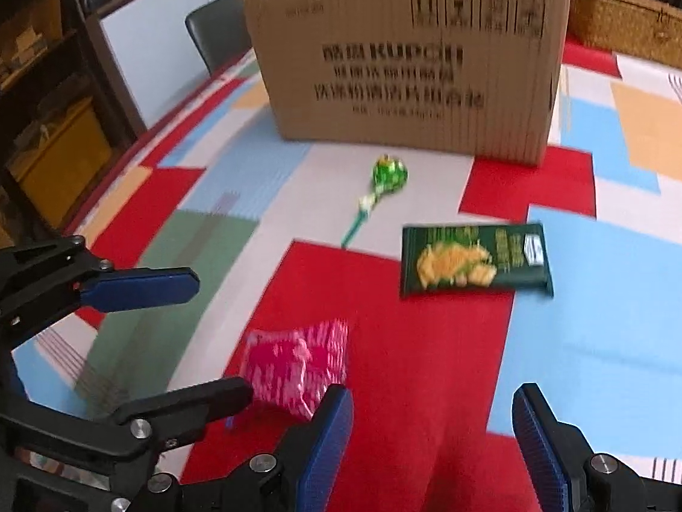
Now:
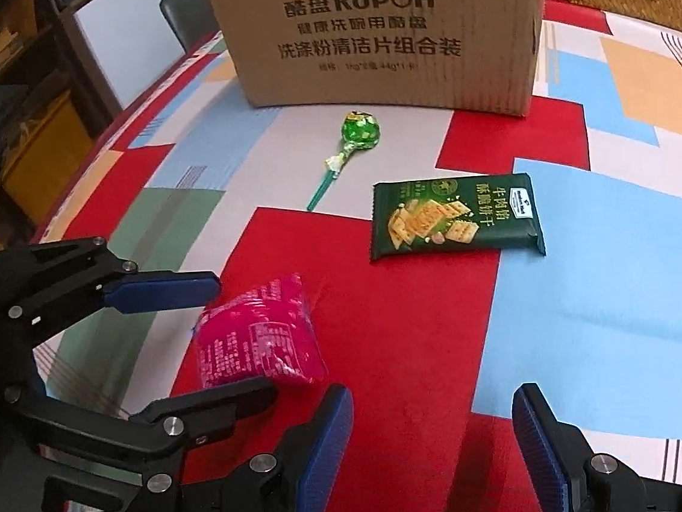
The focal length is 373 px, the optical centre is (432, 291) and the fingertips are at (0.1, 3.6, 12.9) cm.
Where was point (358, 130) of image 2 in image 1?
[389, 174]
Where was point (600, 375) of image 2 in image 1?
[597, 401]
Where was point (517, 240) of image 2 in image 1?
[530, 283]
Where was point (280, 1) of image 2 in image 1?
[319, 44]
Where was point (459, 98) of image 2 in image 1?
[481, 147]
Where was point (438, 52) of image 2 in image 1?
[463, 105]
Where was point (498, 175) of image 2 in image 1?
[514, 224]
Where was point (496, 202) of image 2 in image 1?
[512, 249]
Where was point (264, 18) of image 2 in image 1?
[302, 58]
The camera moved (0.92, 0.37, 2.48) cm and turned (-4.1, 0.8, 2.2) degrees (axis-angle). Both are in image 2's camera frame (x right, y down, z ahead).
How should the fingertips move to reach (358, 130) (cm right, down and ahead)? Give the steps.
In image 1: (389, 174)
Lens distortion: too large to triangulate
Estimated depth ≈ 21.1 cm
Right of the camera ≈ -4.6 cm
Down from the camera ≈ -9.9 cm
From the fingertips = (right, down, depth) - fingertips = (-4.6, -9.9, 21.1) - (0.1, 3.6, 12.9) = (-4.7, -13.5, 8.2) cm
Between the fingers? no
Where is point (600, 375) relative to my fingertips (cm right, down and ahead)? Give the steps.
In image 1: (597, 401)
Lens distortion: too large to triangulate
Estimated depth ≈ 14.9 cm
Right of the camera ≈ 7.4 cm
Down from the camera ≈ 3.7 cm
From the fingertips = (right, down, depth) - fingertips = (7.4, 3.7, 14.9) - (0.1, 3.6, 12.9) = (7.3, 0.1, 2.0) cm
Between the fingers? no
